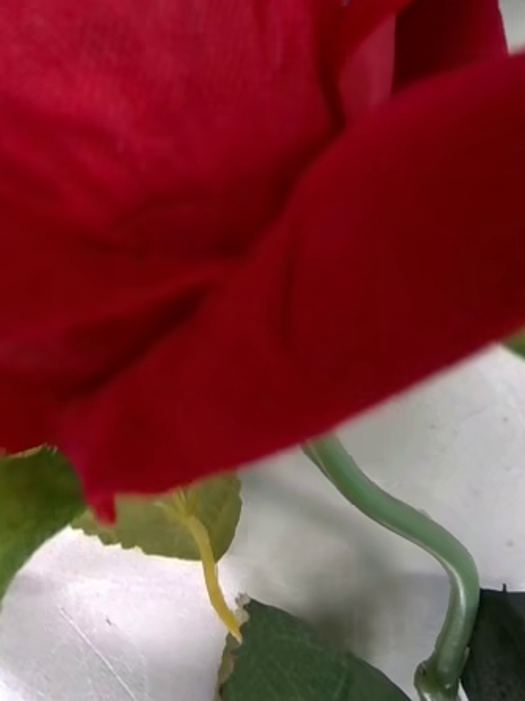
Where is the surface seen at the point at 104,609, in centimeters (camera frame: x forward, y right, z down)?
(11.6, -3.0, 4.8)

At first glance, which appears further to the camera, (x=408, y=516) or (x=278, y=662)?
(x=408, y=516)

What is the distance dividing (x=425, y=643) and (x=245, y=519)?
0.135 feet

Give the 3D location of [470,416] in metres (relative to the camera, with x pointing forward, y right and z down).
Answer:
(0.105, 0.034, 0.011)

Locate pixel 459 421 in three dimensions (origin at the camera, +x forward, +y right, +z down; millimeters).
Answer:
(106, 33, 12)

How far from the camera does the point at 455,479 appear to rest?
0.357 feet

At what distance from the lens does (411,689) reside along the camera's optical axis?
12.1cm

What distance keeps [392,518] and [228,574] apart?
0.108 ft

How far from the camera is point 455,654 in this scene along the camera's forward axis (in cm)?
11.0

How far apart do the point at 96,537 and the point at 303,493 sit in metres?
0.038

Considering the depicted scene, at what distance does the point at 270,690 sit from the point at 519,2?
0.096 meters

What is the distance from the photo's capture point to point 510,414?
10.5cm

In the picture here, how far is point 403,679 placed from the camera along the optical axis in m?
0.121

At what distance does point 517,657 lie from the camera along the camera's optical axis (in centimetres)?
9.7

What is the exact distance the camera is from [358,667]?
8.2cm

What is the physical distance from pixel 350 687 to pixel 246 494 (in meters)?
0.038

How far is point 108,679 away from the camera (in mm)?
121

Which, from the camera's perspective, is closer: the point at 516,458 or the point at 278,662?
the point at 278,662

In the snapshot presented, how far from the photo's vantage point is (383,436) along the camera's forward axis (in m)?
0.106

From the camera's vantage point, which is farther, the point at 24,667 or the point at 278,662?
the point at 24,667

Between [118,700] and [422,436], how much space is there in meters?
0.079
